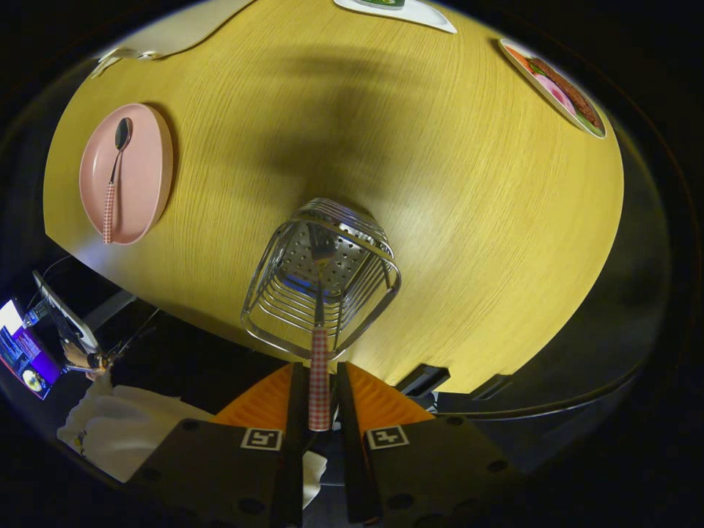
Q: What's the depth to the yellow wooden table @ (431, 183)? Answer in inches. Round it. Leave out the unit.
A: 8
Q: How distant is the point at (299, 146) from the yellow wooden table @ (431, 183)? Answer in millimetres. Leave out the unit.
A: 122
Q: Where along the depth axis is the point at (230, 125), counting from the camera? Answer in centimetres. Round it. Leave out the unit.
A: 17
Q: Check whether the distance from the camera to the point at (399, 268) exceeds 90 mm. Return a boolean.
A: true
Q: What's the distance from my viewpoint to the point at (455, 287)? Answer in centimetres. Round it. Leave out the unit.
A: 24
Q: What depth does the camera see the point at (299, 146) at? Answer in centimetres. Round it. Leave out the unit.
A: 19
